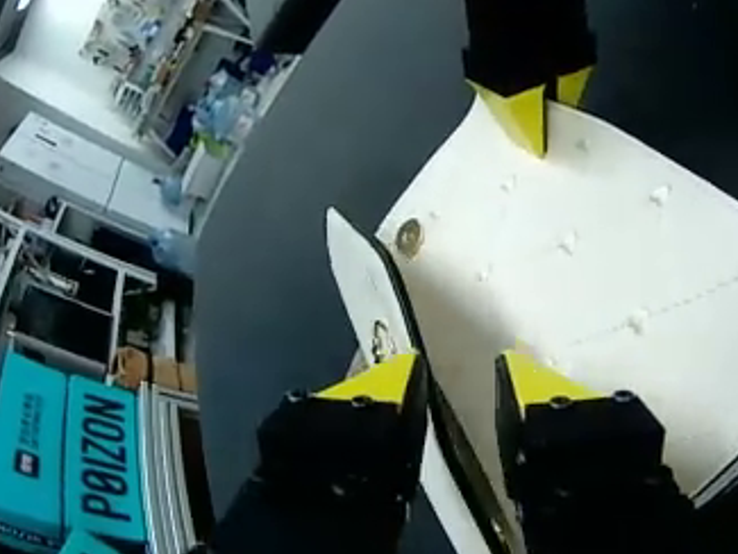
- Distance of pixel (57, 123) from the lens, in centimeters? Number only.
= 387.1
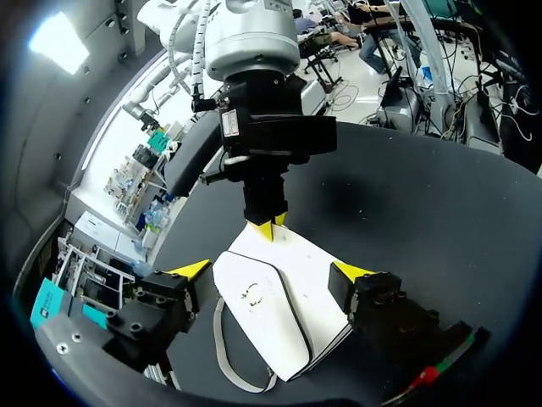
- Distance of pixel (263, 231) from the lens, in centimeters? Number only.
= 21.3
